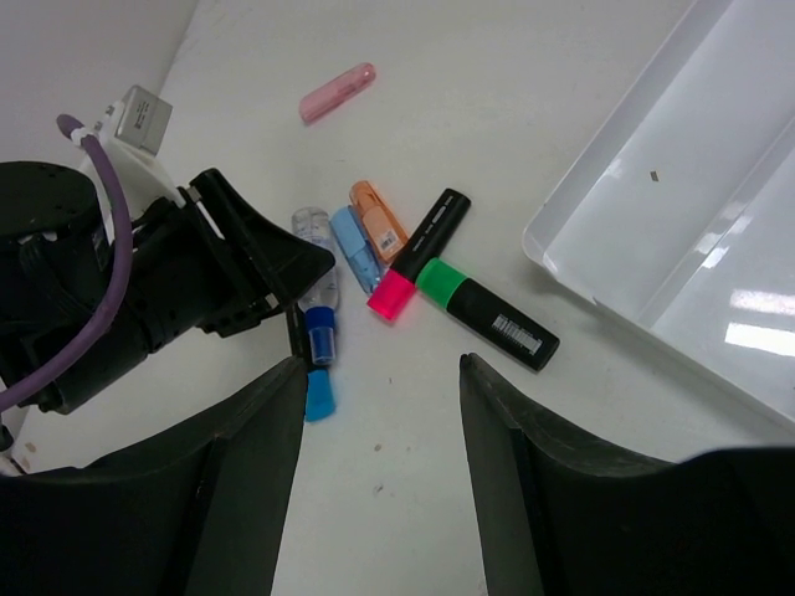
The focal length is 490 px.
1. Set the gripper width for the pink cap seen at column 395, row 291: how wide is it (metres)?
roughly 0.024 metres
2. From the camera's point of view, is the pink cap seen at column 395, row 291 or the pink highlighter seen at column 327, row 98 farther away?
the pink highlighter
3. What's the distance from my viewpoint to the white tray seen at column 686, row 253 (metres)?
roughly 0.268 metres
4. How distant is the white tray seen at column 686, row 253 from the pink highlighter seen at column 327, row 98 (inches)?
roughly 13.4 inches
